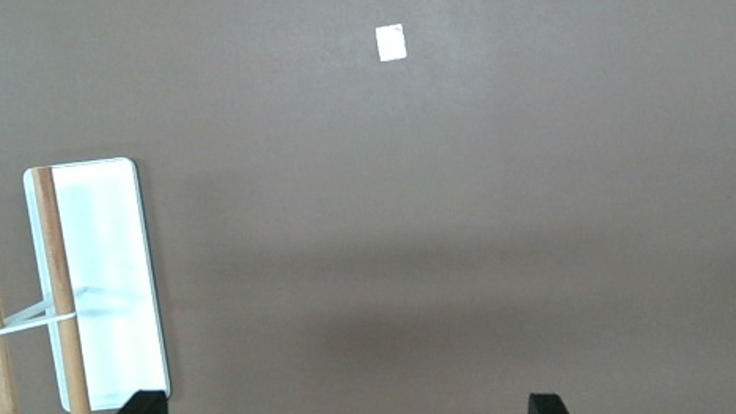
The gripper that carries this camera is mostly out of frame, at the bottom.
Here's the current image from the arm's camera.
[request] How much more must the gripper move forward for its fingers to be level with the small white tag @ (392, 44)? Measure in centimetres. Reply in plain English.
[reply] Moving straight along its axis, the tool tip reaches the level of the small white tag @ (392, 44) after 40.6 cm.
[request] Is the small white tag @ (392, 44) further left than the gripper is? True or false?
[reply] False
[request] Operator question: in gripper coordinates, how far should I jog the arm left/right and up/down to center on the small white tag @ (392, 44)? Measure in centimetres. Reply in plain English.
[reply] In the gripper's own frame, pointing the fingers straight at the small white tag @ (392, 44) calls for a shift of 1.3 cm to the right and 14.6 cm up.
